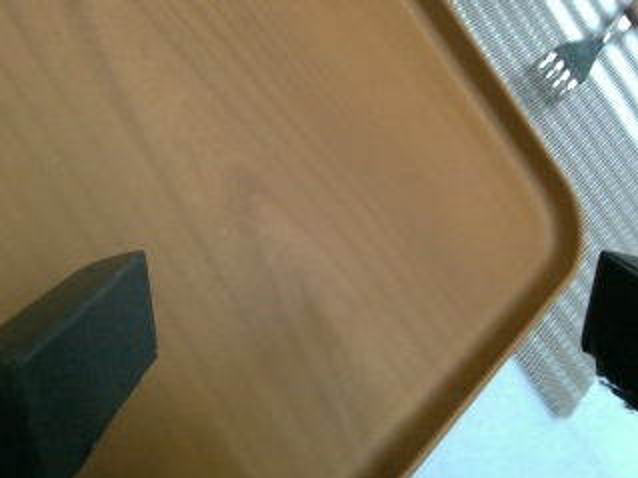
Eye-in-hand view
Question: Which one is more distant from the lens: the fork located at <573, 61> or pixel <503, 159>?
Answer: The fork located at <573, 61>

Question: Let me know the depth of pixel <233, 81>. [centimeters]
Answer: Approximately 15.5 cm

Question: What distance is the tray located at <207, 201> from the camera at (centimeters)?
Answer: Approximately 14.3 cm

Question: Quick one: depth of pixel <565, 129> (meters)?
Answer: Approximately 0.218 m

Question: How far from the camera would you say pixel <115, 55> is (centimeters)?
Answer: Approximately 14.2 cm

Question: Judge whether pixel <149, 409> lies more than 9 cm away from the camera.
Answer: Yes

